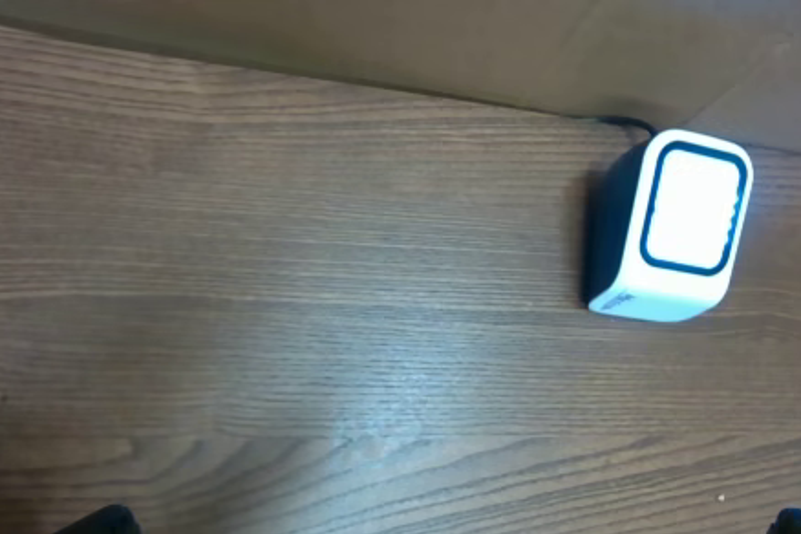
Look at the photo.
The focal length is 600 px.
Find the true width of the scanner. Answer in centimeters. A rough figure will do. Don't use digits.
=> Twelve centimetres
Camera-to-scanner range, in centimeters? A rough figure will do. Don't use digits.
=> Forty centimetres
